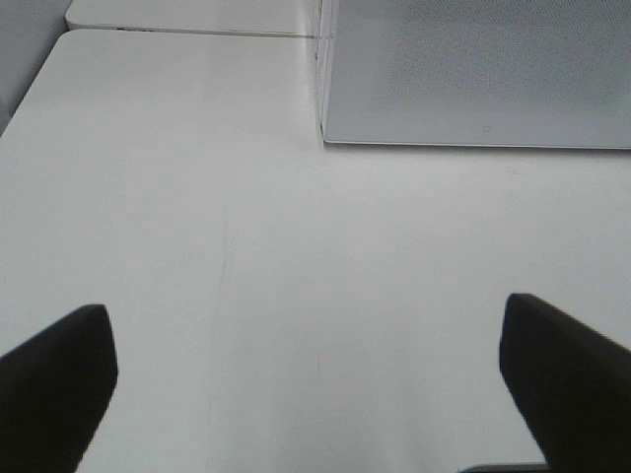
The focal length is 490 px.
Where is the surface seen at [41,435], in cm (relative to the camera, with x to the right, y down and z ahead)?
(-5.0, 4.1, 9.0)

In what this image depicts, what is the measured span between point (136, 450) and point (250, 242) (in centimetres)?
19.3

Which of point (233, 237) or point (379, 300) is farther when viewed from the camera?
point (233, 237)

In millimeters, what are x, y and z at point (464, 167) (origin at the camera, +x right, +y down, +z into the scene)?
(167, -53, 539)

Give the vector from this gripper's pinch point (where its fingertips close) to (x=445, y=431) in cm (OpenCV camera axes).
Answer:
(9.5, 12.4, 23.2)

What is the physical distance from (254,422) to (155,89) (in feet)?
1.423

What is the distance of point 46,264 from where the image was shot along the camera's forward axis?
1.430ft

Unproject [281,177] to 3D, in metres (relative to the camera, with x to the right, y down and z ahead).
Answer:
(-0.034, -0.040, 0.519)

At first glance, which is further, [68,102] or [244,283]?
[68,102]

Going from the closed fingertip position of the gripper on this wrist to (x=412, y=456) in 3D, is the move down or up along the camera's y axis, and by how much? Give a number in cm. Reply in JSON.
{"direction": "down", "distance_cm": 13.6}

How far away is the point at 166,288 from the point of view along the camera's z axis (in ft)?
1.390

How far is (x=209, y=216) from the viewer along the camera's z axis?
18.88 inches

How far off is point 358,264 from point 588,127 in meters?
0.310

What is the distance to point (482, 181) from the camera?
1.722ft

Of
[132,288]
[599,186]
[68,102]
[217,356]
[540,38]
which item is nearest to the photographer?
[217,356]

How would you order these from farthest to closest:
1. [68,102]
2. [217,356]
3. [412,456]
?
[68,102] > [217,356] > [412,456]

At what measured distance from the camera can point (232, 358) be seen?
15.11 inches

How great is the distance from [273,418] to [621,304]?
0.315 meters

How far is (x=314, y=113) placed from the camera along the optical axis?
1.948 ft

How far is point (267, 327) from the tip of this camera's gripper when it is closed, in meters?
0.291

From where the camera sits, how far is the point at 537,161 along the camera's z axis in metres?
0.549

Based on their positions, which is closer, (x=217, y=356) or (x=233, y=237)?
(x=217, y=356)

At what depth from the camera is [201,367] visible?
378mm

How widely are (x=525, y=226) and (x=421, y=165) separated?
125 mm

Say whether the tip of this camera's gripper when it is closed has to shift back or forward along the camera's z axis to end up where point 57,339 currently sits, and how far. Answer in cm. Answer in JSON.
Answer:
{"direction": "back", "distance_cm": 2.3}

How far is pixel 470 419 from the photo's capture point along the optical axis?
1.180 ft

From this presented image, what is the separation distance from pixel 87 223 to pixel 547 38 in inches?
18.45
